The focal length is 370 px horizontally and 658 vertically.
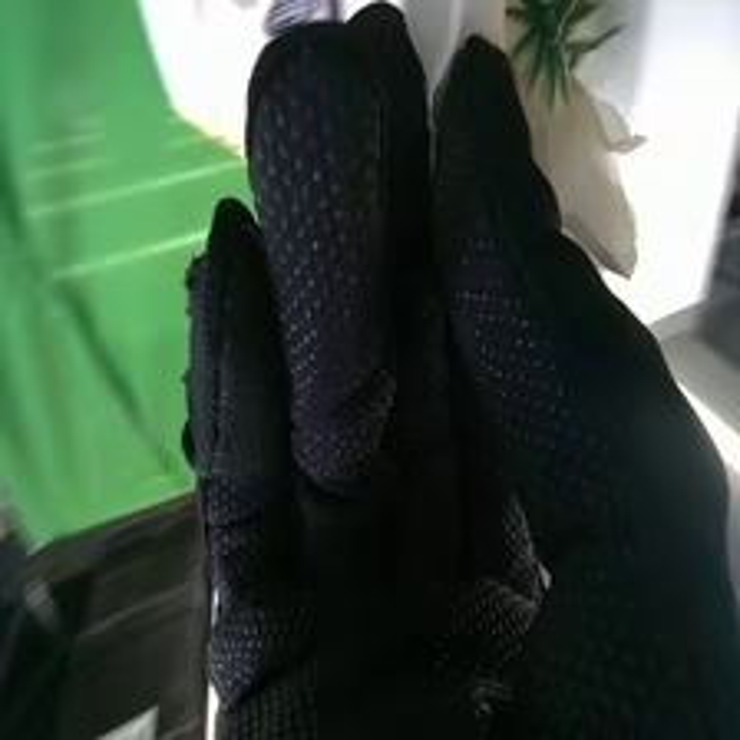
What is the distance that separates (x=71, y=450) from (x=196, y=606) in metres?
0.932

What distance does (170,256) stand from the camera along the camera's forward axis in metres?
1.149

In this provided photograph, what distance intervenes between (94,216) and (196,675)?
126.1cm

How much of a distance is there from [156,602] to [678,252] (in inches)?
140.66

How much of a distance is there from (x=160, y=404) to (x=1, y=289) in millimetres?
428

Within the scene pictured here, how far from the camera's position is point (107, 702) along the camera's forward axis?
175.7 centimetres

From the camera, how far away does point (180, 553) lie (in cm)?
213.8

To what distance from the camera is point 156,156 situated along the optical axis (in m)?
1.064

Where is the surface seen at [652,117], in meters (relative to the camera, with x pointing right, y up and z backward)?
(1.654, 0.836, -2.194)

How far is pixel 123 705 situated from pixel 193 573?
0.439 m

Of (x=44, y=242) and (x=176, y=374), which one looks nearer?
(x=44, y=242)

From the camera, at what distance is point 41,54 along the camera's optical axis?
92.9 cm

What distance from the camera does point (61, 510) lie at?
3.970ft

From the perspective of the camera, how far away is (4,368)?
1.063 metres

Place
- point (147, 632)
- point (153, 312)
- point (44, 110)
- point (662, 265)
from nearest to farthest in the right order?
1. point (44, 110)
2. point (153, 312)
3. point (147, 632)
4. point (662, 265)

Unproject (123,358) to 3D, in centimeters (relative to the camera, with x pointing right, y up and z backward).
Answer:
(-79.6, 1.6, -118.0)

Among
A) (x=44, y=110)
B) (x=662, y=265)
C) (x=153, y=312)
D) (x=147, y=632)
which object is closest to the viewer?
(x=44, y=110)

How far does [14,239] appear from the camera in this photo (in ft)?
3.273

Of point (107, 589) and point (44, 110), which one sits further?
point (107, 589)

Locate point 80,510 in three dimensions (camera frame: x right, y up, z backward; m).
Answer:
(-0.978, -0.269, -1.235)

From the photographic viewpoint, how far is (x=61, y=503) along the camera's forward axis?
3.955 feet

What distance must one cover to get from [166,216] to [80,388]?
1.350ft
